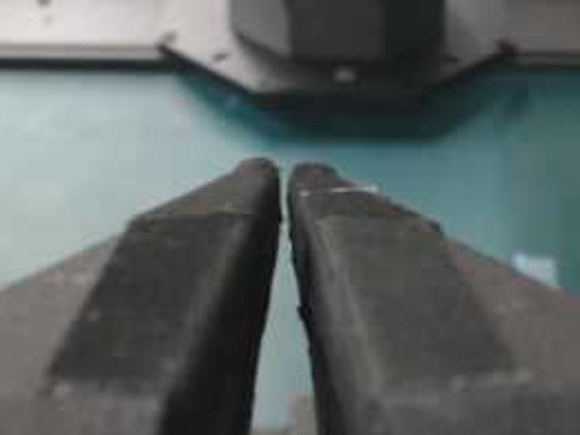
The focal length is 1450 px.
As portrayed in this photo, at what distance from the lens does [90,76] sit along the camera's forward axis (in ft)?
2.579

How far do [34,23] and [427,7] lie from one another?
24.5 centimetres

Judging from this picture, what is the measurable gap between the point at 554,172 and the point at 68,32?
0.297 m

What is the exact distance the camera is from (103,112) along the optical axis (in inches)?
29.64

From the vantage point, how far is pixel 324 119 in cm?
75.1

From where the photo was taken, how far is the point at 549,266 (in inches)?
25.28

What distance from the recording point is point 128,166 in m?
0.708

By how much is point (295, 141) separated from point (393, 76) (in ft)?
0.197

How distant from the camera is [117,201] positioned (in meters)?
0.683

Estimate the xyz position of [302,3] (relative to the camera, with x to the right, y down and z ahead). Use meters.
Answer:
(0.006, -0.105, 0.707)

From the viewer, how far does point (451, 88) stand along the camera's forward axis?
77.4 centimetres

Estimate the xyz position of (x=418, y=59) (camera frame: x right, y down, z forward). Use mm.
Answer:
(67, -82, 750)

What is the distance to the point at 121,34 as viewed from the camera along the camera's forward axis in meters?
0.830

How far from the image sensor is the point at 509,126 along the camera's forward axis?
0.748m

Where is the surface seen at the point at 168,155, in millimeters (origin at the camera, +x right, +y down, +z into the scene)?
(-60, -31, 719)

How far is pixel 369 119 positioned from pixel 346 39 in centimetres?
5.4

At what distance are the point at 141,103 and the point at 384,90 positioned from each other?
0.428ft
